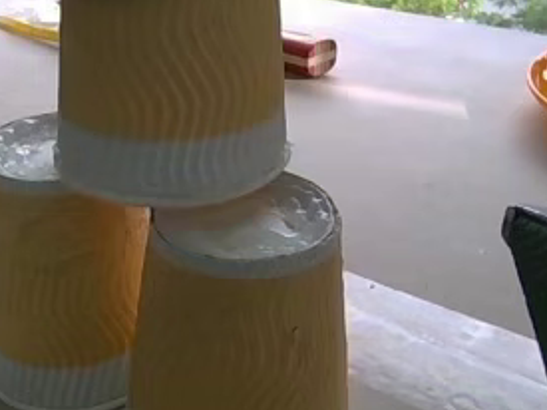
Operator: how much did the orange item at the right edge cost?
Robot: The photo doesn't show its price, so I can't tell.
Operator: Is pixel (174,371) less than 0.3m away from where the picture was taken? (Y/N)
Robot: Y
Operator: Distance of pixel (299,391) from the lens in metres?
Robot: 0.222
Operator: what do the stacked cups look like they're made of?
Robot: paper or cardboard
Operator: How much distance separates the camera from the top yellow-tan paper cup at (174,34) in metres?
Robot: 0.186
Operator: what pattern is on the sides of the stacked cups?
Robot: They have wavy, mostly vertical lines running along their sides.
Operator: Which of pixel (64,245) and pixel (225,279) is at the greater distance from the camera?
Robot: pixel (64,245)
